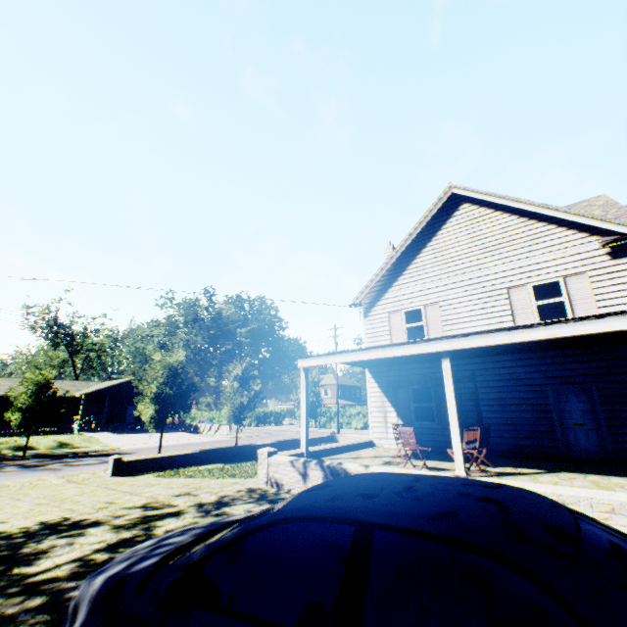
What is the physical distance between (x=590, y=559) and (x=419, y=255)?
1453 cm

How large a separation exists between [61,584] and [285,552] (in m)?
4.44

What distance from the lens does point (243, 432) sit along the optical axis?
44781 millimetres

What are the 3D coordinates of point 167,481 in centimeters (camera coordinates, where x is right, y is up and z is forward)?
(-532, -610, 1138)

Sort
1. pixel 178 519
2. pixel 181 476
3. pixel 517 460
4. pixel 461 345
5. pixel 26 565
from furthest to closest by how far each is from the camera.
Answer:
1. pixel 181 476
2. pixel 517 460
3. pixel 461 345
4. pixel 178 519
5. pixel 26 565

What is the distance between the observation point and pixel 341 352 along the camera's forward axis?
33.8ft

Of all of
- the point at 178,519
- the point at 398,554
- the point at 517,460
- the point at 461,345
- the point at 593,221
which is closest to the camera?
the point at 398,554

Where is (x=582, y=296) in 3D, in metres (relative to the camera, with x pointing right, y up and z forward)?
(9.21, 0.59, 10.74)

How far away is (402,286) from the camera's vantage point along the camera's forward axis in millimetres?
15078

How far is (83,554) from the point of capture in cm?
495

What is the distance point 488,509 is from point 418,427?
12489 mm

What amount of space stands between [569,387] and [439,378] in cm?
422

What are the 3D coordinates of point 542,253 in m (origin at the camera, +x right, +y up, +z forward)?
(8.60, 2.27, 11.79)

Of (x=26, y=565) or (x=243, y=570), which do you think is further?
(x=26, y=565)

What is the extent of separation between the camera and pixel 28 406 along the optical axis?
887 inches

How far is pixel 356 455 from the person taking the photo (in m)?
11.6

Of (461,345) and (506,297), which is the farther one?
(506,297)

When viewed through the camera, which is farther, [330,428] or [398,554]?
[330,428]

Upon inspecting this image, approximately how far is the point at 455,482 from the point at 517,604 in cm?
100

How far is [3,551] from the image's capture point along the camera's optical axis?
5.12m

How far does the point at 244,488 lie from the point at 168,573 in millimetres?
7712

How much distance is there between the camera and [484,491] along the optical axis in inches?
81.4

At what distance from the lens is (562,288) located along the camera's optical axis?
1115 cm
